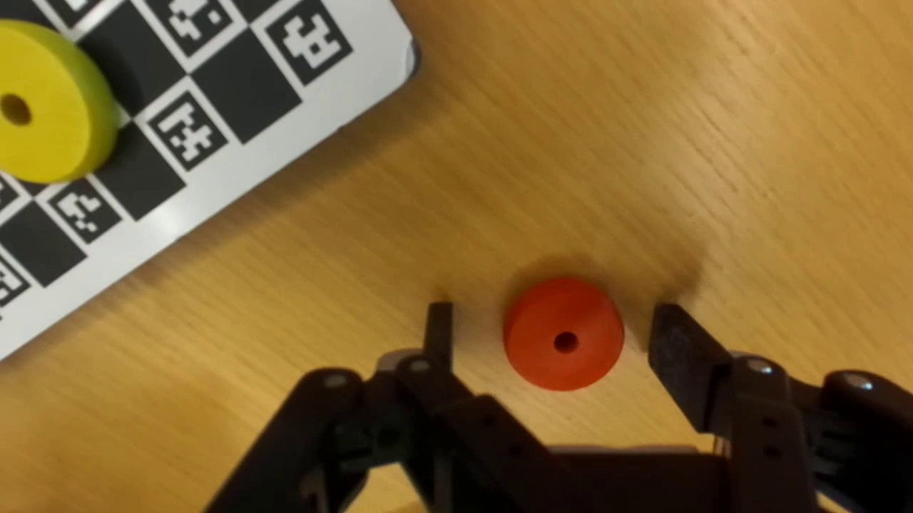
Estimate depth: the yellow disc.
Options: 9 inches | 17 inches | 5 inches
5 inches
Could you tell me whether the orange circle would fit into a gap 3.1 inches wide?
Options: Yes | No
Yes
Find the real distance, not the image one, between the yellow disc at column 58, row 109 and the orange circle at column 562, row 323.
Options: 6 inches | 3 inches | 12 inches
6 inches
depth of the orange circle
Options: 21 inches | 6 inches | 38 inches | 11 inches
6 inches
